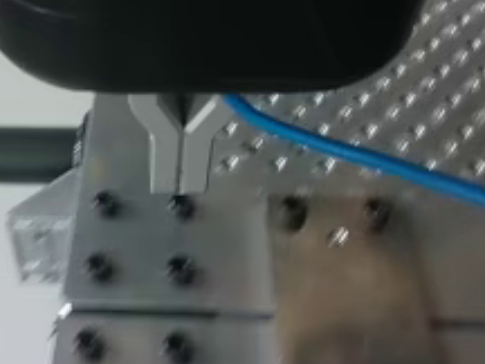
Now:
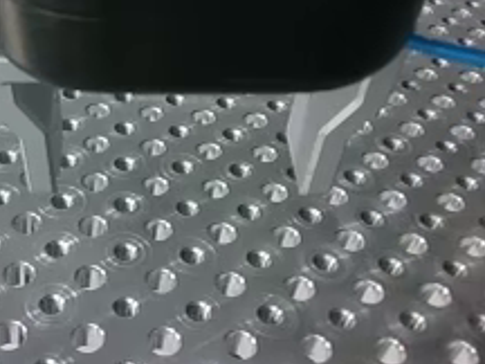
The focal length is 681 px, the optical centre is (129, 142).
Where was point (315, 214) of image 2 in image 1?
out of view
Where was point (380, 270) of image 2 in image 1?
out of view
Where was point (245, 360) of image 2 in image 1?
out of view
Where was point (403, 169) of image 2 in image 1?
out of view
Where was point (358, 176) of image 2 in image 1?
out of view
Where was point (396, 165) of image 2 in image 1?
out of view
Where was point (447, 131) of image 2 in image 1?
out of view
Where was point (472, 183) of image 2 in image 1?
out of view
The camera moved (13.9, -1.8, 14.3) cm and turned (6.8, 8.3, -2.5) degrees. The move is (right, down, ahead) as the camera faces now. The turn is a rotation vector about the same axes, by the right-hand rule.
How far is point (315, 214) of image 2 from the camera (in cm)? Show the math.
In image 1: out of view, so can't triangulate
Estimated depth ≈ 22.3 cm
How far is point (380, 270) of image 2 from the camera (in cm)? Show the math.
In image 1: out of view, so can't triangulate
Estimated depth ≈ 20.4 cm
